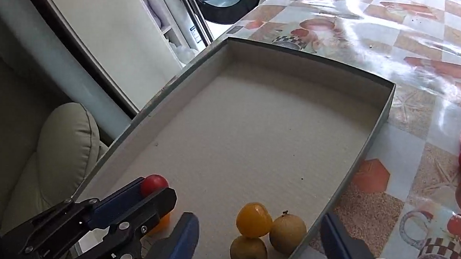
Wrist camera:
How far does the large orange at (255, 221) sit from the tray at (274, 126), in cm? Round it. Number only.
10

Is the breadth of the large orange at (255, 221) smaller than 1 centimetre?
No.

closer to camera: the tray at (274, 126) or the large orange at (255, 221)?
large orange

